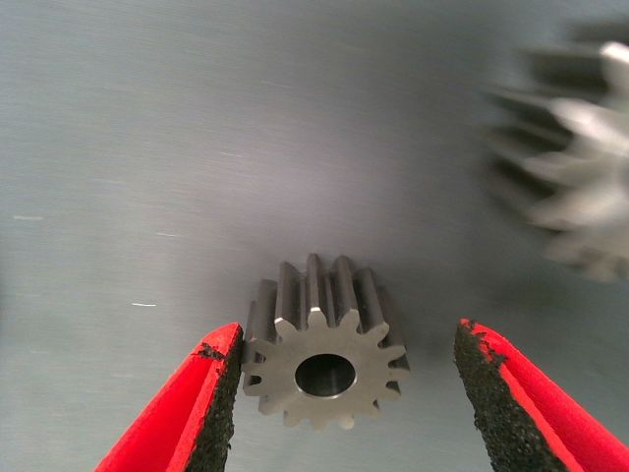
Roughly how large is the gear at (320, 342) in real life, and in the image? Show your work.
Real span ≈ 3.6 cm
Endpoints: (246, 342), (403, 342)
Apparent span = 403 - 246 = 157 px
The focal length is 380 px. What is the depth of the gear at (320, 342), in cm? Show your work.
Distance from the camera = focal length · real span / apparent span = 380 · 3.6 / 157 = 8.7 cm
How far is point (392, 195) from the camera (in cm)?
9.8
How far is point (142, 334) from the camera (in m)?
0.116
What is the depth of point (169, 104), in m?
0.086
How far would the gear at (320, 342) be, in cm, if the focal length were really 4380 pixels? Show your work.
Distance from the camera = focal length · real span / apparent span = 4380 · 3.6 / 157 = 100.4 cm
